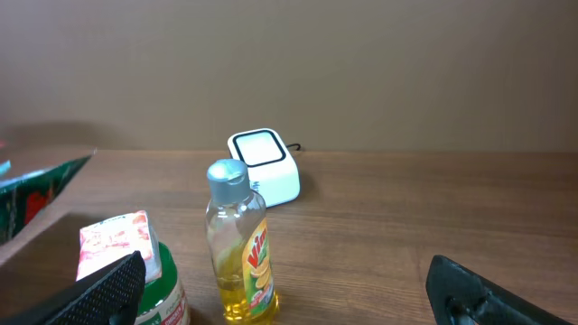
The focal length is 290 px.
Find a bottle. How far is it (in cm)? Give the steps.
Pixel: (236, 225)
Edge pixels: (209, 246), (268, 238)
Apparent span = sqrt((268 - 209)**2 + (246 - 238)**2) = 60 px
True span ~ 4.8 cm
Distance = focal length * true span / apparent span = 290 * 4.8 / 60 = 23.2 cm
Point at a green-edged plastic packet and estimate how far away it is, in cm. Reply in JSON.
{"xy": [29, 190], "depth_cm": 36.0}
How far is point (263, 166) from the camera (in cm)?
44.9
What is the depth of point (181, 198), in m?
0.504
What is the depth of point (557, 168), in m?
0.495
